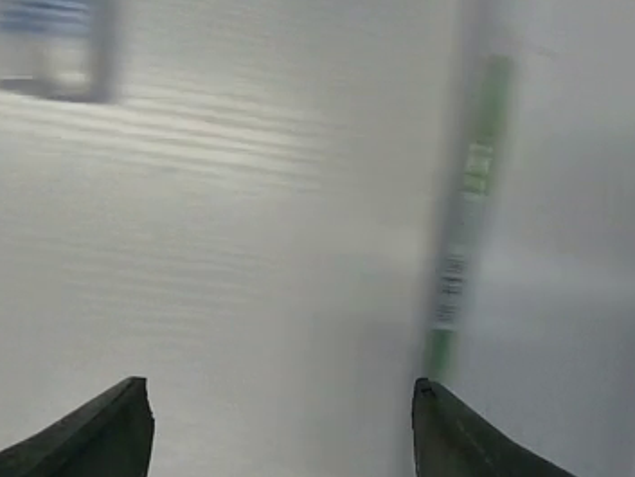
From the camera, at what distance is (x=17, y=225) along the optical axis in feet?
0.887

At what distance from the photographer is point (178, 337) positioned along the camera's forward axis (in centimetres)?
26.9

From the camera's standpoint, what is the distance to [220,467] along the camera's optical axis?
0.272m

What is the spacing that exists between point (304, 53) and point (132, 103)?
6.5 centimetres

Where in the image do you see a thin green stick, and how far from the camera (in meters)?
[461, 220], 0.253 meters

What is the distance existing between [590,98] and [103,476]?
20.4 centimetres

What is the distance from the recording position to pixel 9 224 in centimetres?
27.1

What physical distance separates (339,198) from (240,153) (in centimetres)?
3.9

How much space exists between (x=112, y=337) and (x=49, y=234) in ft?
0.150

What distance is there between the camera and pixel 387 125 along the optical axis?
25.4 cm

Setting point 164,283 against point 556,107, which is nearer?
point 556,107

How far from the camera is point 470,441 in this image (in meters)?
0.103

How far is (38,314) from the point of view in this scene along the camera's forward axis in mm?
273

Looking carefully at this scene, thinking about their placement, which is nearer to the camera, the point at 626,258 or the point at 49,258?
the point at 626,258

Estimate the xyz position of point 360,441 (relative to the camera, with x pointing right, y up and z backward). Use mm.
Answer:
(17, -78, -266)

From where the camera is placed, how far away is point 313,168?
258mm

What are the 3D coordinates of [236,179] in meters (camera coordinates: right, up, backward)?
(-0.030, 0.021, -0.261)
